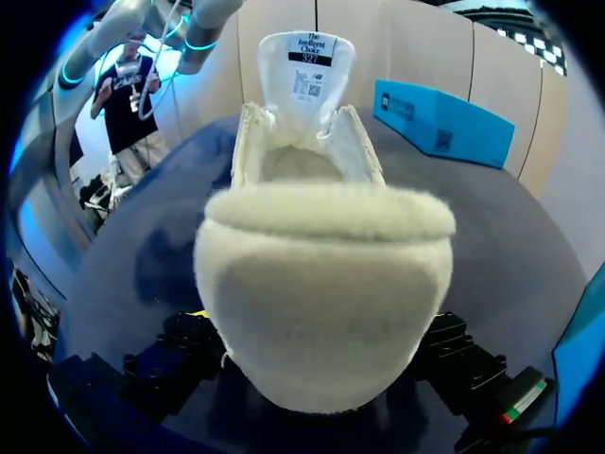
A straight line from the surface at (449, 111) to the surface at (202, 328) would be 458 millimeters long.
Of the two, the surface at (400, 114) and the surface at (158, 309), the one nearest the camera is the surface at (158, 309).
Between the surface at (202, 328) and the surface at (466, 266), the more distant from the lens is the surface at (466, 266).
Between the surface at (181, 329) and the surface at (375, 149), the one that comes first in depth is the surface at (181, 329).
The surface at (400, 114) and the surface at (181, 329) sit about 556 millimeters from each other.
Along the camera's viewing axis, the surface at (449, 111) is 267 millimeters out.
